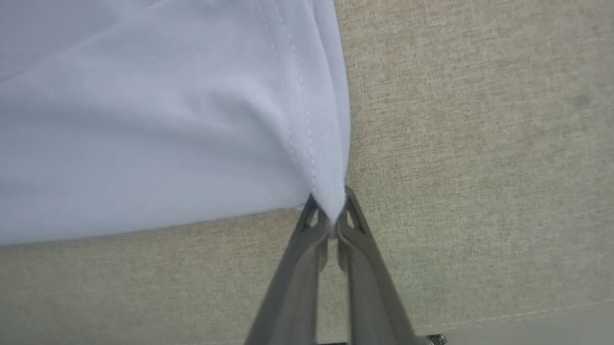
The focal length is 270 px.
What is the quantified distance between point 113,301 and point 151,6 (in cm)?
14.7

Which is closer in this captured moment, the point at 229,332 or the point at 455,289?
the point at 455,289

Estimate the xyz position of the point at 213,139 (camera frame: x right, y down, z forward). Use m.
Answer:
(-0.038, -0.014, 0.112)

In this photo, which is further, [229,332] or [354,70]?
[229,332]

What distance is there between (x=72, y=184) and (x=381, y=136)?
146 mm

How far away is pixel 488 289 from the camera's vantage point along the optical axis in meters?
0.111

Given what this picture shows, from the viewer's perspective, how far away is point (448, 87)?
10.1cm

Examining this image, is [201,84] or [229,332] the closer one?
[201,84]

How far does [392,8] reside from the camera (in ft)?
0.339

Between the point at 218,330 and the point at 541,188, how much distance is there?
16.3 centimetres

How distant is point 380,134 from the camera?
0.354 ft

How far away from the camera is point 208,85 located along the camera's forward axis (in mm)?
111

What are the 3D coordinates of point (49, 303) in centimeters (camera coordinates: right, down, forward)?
(-14.5, 7.4, 15.2)

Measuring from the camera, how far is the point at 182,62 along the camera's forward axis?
115 mm

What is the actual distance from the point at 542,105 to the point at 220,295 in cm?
16.4

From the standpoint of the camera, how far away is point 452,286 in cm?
11.4

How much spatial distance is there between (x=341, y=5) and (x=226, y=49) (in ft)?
0.167

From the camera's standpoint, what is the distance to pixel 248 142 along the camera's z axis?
0.109 meters

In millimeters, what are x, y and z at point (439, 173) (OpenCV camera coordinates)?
(55, 1, 107)

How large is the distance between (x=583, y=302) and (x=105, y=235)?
0.224 meters

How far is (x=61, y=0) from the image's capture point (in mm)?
121
